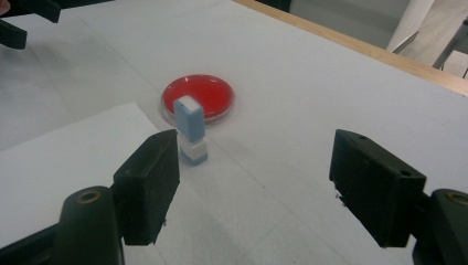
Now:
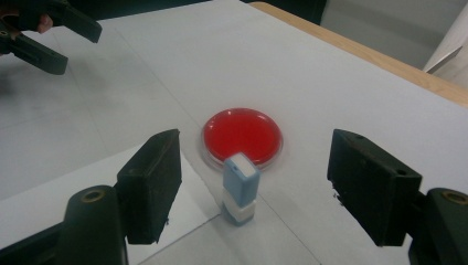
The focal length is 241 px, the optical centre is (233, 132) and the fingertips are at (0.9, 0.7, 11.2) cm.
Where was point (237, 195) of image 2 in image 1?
[186, 131]
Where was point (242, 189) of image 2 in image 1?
[188, 123]
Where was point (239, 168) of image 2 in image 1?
[185, 105]
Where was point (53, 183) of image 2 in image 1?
[23, 147]
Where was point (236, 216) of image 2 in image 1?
[190, 155]
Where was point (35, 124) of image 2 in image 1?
[1, 100]
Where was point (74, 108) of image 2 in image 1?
[40, 86]
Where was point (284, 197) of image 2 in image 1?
[235, 142]
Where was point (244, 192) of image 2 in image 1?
[191, 127]
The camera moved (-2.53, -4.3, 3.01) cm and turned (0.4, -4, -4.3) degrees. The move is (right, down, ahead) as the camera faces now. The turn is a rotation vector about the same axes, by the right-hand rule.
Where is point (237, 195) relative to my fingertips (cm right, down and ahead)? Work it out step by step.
In image 1: (186, 131)
Lens distortion: small
With the camera's turn undone = (186, 131) rotated by (-0.4, 4, 4.3) degrees = (203, 130)
Parallax in y = 130 − 195 = -65 px
Pixels from centre = 130 − 132 = -2 px
Depth = (focal length × move down − pixels from centre × move ahead) / parallax = (241 × (-4.3) − (-2) × 3.01) / (-65) = (-1036.3 − (-6.02)) / (-65) = -1030.28 / (-65) = 15.9 cm
Right of the camera = (x − centre x) × depth / focal length = (237 − 233) × 15.9 / 241 = 0.3 cm
Down from the camera = (y − centre y) × depth / focal length = (195 − 132) × 15.9 / 241 = 4.2 cm
From the fingertips = (right, down, depth) − fingertips = (0.3, 4.2, 15.9) − (0.9, 0.7, 11.2) = (-0.6, 3.5, 4.7) cm
Between the fingers? no
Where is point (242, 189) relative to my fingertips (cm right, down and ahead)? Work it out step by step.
In image 1: (188, 123)
Lens distortion: small
With the camera's turn undone = (188, 123) rotated by (-0.4, 4, 4.3) degrees = (206, 122)
Parallax in y = 122 − 189 = -67 px
Pixels from centre = 122 − 132 = -10 px
Depth = (focal length × move down − pixels from centre × move ahead) / parallax = (241 × (-4.3) − (-10) × 3.01) / (-67) = (-1036.3 − (-30.1)) / (-67) = -1006.2 / (-67) = 15.0 cm
Right of the camera = (x − centre x) × depth / focal length = (242 − 233) × 15.0 / 241 = 0.6 cm
Down from the camera = (y − centre y) × depth / focal length = (189 − 132) × 15.0 / 241 = 3.5 cm
From the fingertips = (right, down, depth) − fingertips = (0.6, 3.5, 15.0) − (0.9, 0.7, 11.2) = (-0.3, 2.8, 3.8) cm
Between the fingers? no
